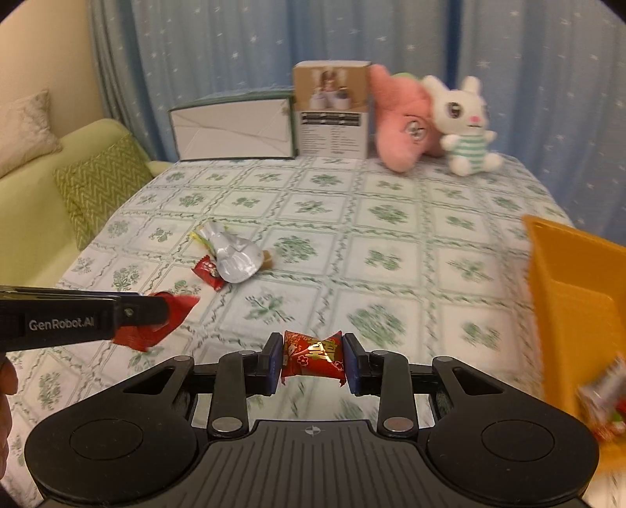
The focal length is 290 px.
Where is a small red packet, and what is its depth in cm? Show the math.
Location: (205, 269)
Endpoints: (198, 261), (224, 284)
Size in the image = sqrt((224 - 198)^2 + (284 - 261)^2) = 35 px
Physical size ≈ 3.8 cm
Depth = focal length * physical size / size in the image = 290 * 3.8 / 35 = 31.5 cm
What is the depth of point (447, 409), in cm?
6.5
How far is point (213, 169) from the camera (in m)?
0.54
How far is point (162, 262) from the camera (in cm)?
34.2
